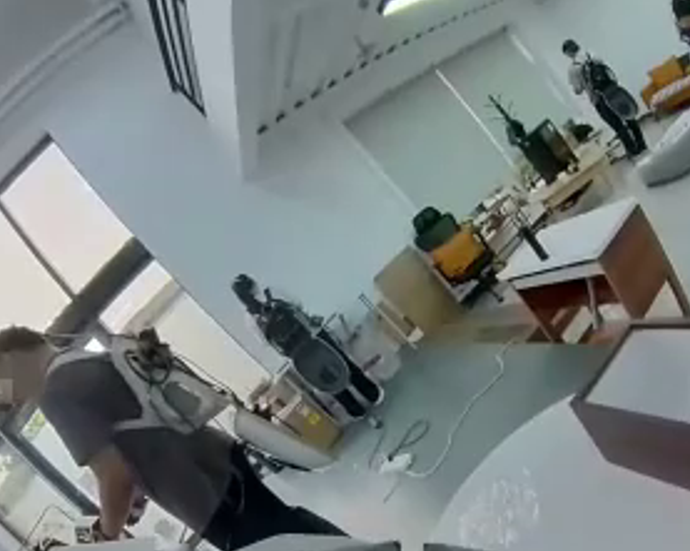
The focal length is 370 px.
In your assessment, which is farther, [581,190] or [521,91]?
[521,91]

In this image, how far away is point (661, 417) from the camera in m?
0.214

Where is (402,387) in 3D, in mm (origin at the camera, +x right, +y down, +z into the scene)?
(467, 932, 3017)

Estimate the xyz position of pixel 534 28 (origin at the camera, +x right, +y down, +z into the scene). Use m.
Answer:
(2.758, -4.060, 5.187)

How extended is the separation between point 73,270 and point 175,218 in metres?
1.302

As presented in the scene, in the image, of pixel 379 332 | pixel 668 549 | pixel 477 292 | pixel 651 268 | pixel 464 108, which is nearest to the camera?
pixel 668 549

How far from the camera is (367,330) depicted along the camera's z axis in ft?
11.880

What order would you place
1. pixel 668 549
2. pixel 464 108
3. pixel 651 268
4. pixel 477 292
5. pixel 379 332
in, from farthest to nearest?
1. pixel 464 108
2. pixel 477 292
3. pixel 379 332
4. pixel 651 268
5. pixel 668 549

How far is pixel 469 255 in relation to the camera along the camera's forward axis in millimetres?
3993

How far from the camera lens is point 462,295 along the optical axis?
4.256m

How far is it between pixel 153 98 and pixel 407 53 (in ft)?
10.115

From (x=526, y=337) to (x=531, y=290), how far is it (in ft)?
2.037

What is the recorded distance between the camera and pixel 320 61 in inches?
143.22

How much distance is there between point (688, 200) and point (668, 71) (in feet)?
11.269

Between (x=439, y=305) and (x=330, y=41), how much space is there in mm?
2905

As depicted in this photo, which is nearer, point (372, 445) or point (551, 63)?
point (372, 445)

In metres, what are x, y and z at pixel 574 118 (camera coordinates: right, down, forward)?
(3.443, -2.638, 5.215)

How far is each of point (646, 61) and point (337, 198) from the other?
4918 mm

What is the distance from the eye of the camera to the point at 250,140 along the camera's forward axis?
11.328 feet

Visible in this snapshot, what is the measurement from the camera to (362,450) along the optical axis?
2.540 metres

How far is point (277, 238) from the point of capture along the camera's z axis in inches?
159.04

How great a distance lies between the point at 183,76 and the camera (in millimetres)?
3649

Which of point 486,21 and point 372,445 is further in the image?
point 486,21
